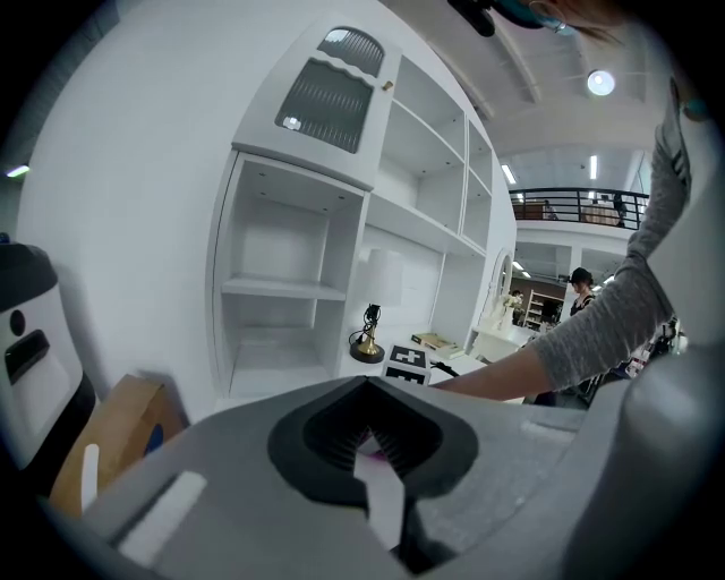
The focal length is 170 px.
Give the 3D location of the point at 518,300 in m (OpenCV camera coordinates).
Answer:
(1.441, 0.081, 1.296)

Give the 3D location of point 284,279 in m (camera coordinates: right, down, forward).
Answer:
(-0.232, -0.037, 0.465)

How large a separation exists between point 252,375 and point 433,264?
93.5 centimetres

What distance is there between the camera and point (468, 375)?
0.228 metres

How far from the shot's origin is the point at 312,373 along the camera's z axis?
17.61 inches

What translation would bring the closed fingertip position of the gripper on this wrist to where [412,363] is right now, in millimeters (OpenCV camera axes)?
(57, 44, 111)

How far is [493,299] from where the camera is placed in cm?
148.3

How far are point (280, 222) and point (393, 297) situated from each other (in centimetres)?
43.2

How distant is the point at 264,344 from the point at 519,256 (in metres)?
5.813

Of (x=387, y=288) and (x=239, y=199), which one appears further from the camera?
(x=387, y=288)

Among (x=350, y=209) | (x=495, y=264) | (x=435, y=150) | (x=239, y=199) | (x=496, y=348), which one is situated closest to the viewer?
(x=239, y=199)

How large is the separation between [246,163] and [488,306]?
1933 mm

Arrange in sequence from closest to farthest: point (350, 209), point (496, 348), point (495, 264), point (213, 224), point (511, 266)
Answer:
1. point (213, 224)
2. point (350, 209)
3. point (496, 348)
4. point (495, 264)
5. point (511, 266)

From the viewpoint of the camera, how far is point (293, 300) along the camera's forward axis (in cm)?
56.1

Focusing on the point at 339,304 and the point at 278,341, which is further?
the point at 278,341

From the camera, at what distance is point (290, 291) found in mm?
327

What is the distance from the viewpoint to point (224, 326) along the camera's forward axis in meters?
0.291

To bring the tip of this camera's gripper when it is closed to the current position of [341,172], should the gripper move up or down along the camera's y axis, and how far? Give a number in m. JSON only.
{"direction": "up", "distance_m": 0.296}

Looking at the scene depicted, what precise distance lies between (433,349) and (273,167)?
89.0 centimetres

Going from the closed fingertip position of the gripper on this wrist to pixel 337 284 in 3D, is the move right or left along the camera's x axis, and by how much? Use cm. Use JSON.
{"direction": "left", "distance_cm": 8.2}

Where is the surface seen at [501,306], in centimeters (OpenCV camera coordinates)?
(136.0, 14.3, 144.8)

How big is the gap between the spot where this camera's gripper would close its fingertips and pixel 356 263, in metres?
0.300

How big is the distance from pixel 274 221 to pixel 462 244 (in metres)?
0.693

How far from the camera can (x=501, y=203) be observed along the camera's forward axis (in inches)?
51.78

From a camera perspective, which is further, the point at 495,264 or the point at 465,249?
the point at 495,264

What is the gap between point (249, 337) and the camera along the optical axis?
1.602 feet

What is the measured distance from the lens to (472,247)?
0.647 meters
